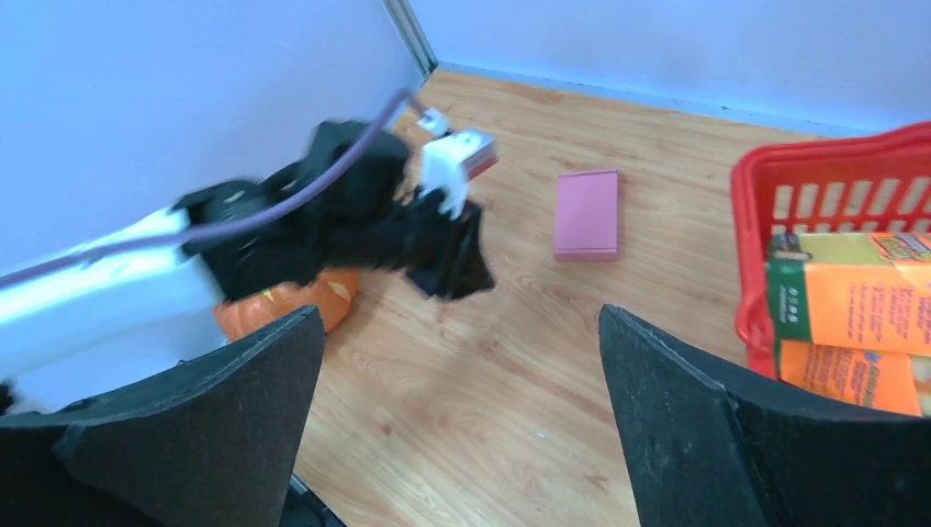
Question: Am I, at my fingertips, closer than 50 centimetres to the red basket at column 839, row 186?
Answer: yes

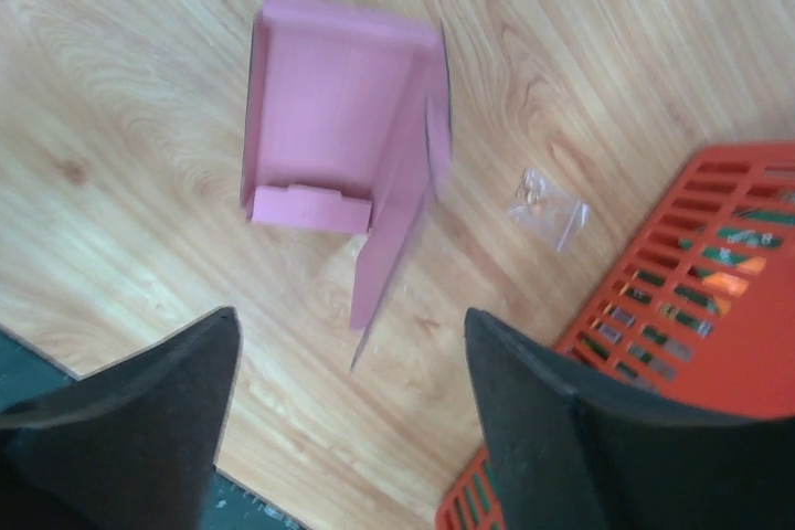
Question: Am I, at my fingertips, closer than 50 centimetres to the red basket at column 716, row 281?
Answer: yes

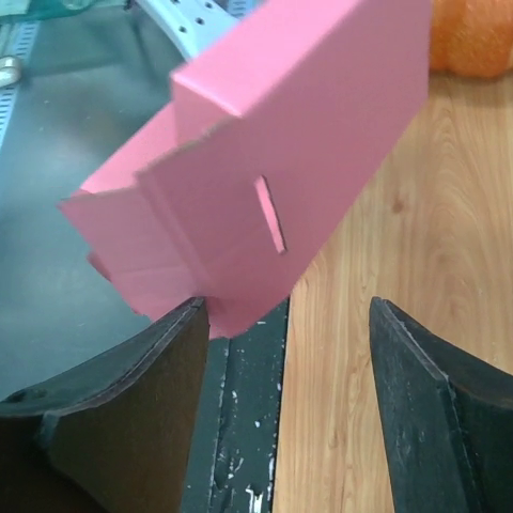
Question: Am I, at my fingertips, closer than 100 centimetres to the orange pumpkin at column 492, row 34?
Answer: yes

